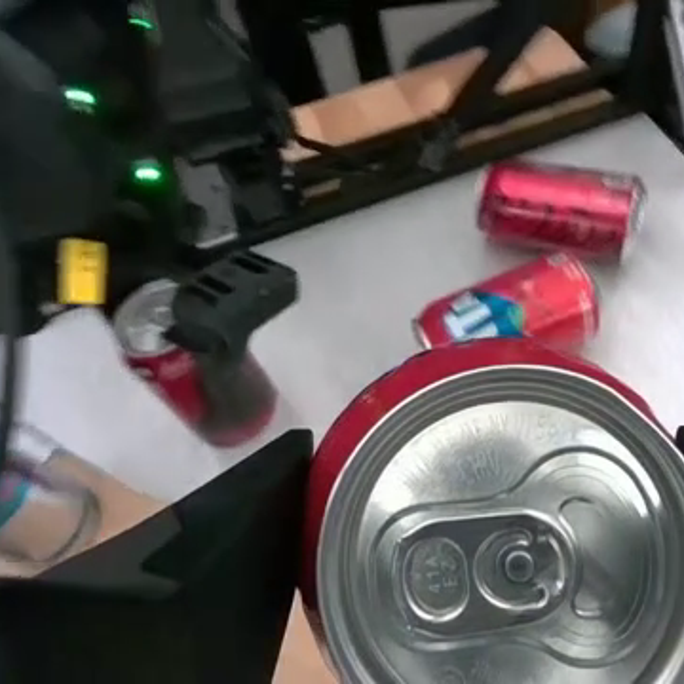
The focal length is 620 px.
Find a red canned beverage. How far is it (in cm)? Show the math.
Location: (536, 303)
Opposite edges: (436, 301), (597, 301)
Apparent span = 597 - 436 = 161 px
Real span ≈ 10.7 cm
Depth = focal length · real span / apparent span = 620 · 10.7 / 161 = 41.2 cm
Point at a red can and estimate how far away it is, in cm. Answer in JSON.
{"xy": [557, 208], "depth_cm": 44.8}
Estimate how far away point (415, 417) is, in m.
0.083
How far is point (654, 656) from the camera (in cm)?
7.7
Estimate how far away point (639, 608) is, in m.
0.078
